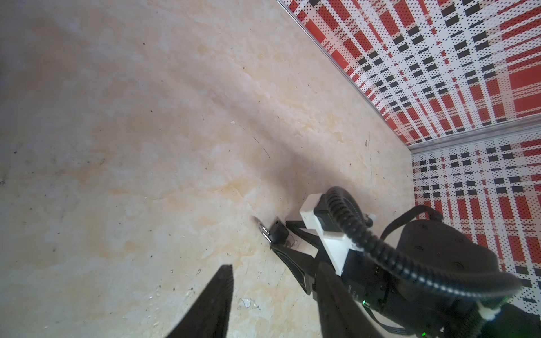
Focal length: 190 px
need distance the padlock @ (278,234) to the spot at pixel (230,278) Approx. 0.229 m
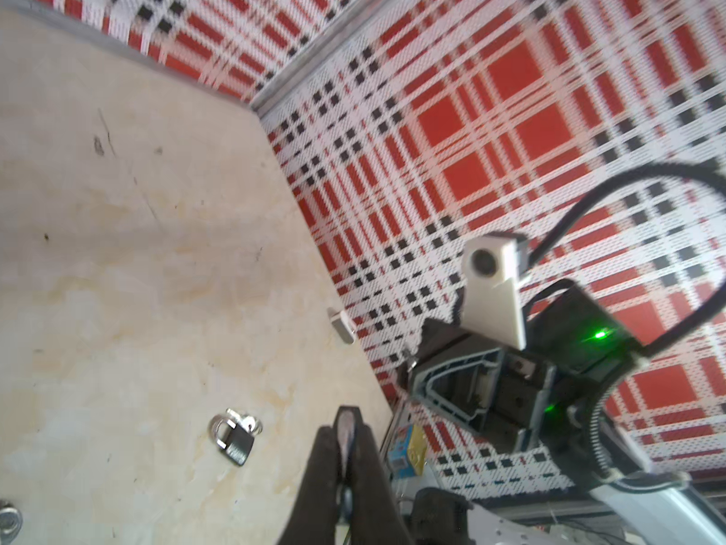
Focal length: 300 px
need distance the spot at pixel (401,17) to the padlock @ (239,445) Approx. 0.732 m
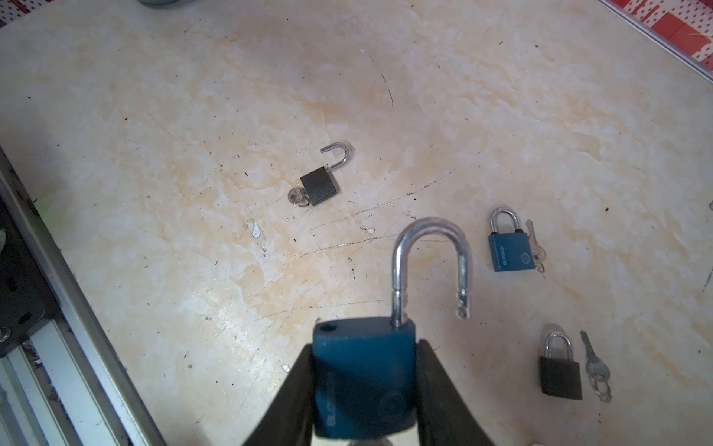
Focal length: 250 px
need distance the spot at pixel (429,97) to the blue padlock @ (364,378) Approx. 0.303 m
